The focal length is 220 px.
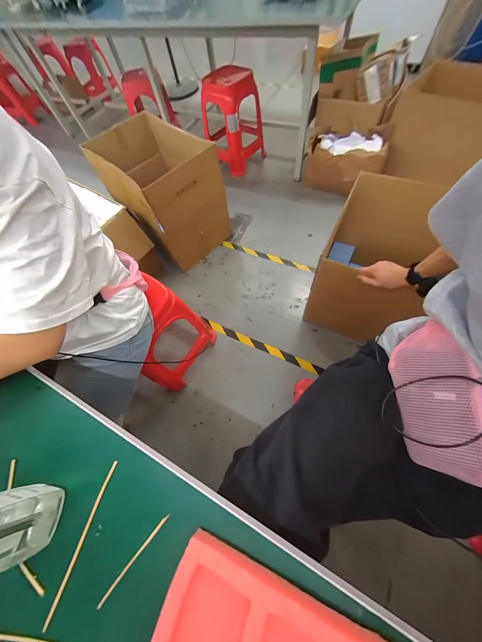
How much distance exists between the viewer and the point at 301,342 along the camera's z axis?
1.076m

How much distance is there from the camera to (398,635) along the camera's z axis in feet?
0.616

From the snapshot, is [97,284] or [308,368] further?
[308,368]

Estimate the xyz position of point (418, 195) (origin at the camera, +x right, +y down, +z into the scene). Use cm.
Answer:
(69.4, -49.0, 85.8)

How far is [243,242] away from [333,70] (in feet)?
3.486

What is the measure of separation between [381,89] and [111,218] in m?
1.565

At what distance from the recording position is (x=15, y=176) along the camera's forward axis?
0.855 ft

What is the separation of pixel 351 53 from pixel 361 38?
12.59 inches

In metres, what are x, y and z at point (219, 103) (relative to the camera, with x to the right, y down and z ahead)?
(-0.142, -1.426, 1.438)

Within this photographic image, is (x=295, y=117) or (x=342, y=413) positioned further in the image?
(x=295, y=117)

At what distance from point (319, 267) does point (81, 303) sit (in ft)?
2.193

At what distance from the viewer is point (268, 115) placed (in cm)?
169.6

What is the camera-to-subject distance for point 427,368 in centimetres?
37.4

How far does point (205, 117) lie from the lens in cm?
165.9

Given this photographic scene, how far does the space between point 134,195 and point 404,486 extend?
1306 millimetres

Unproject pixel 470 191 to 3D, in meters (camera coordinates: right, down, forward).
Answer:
(0.248, -0.141, 0.238)

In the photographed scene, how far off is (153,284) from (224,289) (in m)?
0.577

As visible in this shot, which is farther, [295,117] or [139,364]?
[295,117]

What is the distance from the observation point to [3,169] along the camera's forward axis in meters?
0.252

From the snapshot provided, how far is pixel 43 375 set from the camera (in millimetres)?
339

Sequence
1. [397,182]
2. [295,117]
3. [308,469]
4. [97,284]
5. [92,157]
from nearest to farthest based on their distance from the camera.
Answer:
[308,469]
[97,284]
[397,182]
[92,157]
[295,117]

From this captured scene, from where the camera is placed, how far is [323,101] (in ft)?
4.179

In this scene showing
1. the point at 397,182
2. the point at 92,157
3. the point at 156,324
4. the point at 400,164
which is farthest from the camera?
the point at 400,164
